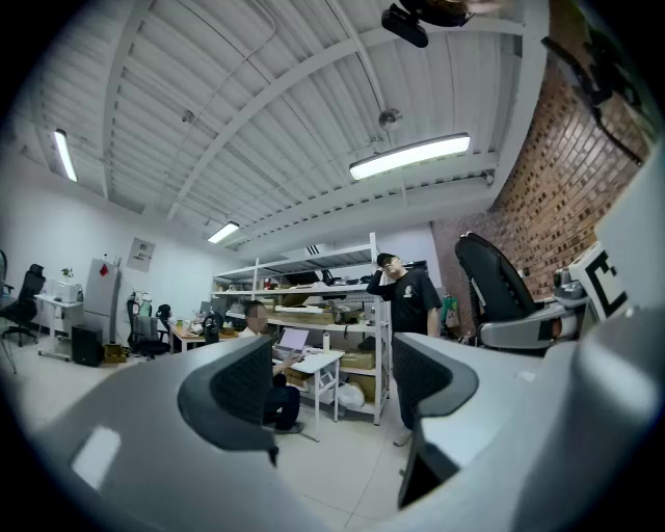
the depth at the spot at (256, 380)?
8.0 cm

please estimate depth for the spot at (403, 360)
9.5 cm

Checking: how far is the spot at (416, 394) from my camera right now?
7.7 cm

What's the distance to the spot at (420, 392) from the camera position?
7.3 cm

